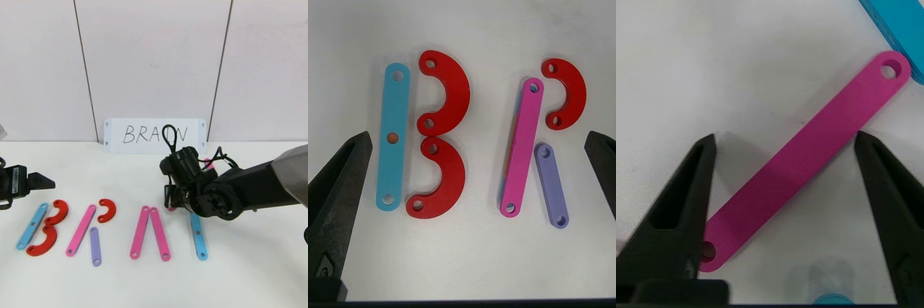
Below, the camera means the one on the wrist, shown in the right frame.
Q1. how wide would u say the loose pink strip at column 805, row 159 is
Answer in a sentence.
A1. The real-world width of the loose pink strip at column 805, row 159 is close to 0.018 metres.

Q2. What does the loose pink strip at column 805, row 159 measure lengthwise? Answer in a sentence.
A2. The estimated length of the loose pink strip at column 805, row 159 is 0.113 metres.

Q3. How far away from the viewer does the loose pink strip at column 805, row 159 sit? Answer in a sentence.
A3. The loose pink strip at column 805, row 159 appears at a camera distance of 0.116 metres.

